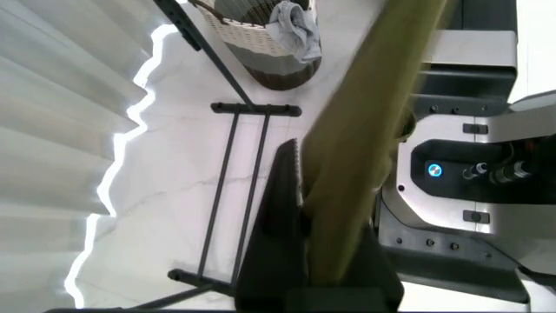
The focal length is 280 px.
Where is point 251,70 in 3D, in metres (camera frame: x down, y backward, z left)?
(-0.338, -1.102, 0.097)

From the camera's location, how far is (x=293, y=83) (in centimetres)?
113.7

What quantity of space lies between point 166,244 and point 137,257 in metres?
0.14

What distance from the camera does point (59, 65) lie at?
1044 millimetres

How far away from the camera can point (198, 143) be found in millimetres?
1258

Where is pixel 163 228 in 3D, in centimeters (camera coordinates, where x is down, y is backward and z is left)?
(29.9, -118.5, 47.4)

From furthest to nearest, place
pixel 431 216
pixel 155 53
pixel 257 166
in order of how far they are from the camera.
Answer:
1. pixel 155 53
2. pixel 257 166
3. pixel 431 216

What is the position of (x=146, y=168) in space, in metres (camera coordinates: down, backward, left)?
(0.051, -1.292, 0.597)

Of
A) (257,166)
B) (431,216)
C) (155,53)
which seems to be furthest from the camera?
(155,53)

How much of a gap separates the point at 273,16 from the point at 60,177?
3.430 ft

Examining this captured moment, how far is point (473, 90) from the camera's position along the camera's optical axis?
35.7 centimetres

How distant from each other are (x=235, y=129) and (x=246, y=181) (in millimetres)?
239

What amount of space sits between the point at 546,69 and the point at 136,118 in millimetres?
1622

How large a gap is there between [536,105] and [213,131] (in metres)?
1.11

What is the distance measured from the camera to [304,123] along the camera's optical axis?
1.14 metres

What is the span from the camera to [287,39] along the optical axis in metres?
0.77

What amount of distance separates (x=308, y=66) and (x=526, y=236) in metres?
0.90

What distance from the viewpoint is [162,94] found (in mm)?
1395

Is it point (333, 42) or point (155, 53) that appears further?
point (155, 53)

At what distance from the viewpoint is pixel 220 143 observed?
122.8 centimetres

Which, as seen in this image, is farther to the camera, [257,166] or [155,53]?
[155,53]

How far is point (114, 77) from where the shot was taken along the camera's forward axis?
1.26m

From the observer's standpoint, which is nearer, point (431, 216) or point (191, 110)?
point (431, 216)
